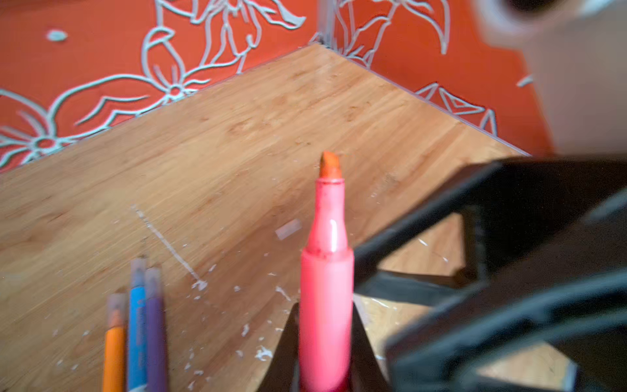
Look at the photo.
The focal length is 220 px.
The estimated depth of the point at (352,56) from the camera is 67.6 centimetres.
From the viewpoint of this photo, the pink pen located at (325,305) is 5.6 centimetres away.
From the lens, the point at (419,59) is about 54.4 centimetres away.
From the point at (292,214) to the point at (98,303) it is 24.6 centimetres.
